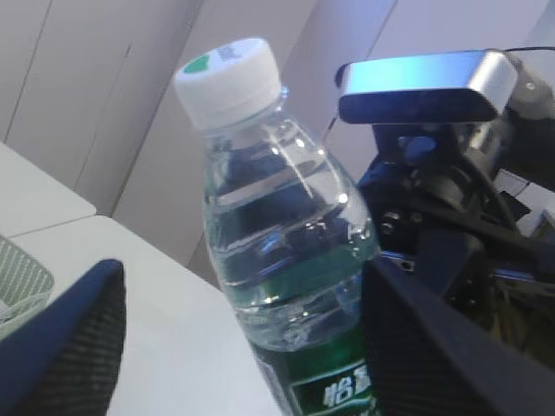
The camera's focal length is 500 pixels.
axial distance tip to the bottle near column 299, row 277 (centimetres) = 1.3
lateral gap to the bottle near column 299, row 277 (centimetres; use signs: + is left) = -1.5
